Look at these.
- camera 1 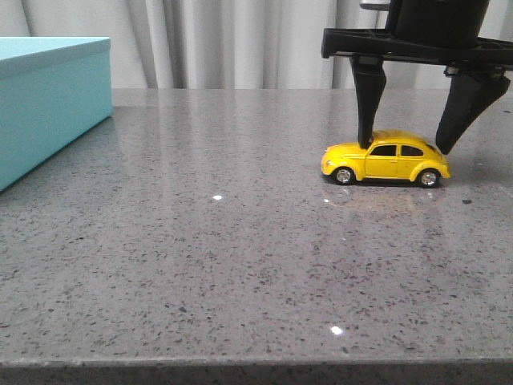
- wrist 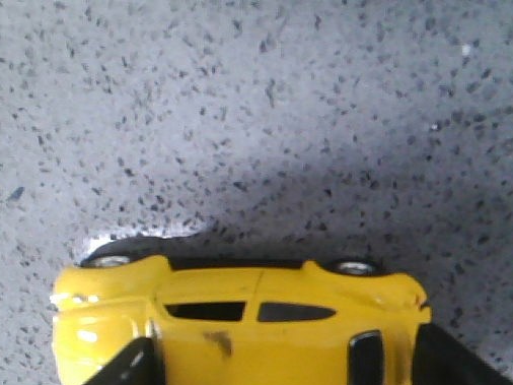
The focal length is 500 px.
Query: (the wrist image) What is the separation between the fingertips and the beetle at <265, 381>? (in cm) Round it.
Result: Around 1 centimetre, I'd say.
